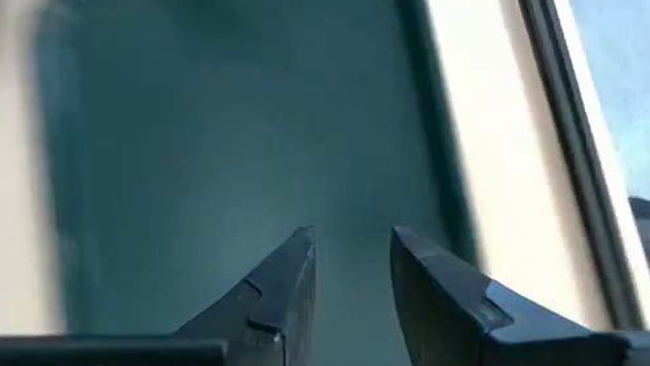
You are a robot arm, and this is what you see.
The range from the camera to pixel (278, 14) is 40.3 cm.
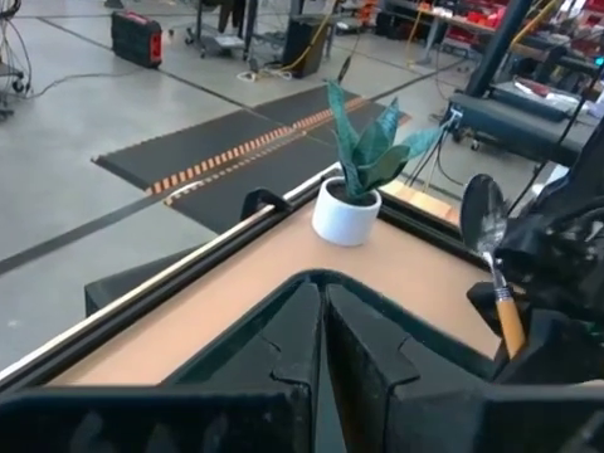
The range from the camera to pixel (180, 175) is 248.0 cm.
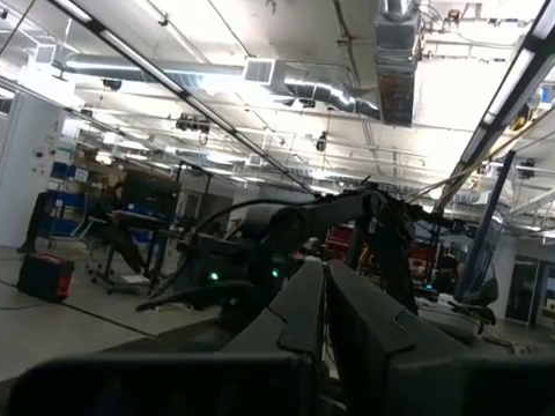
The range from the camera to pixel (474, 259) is 125.3 cm.
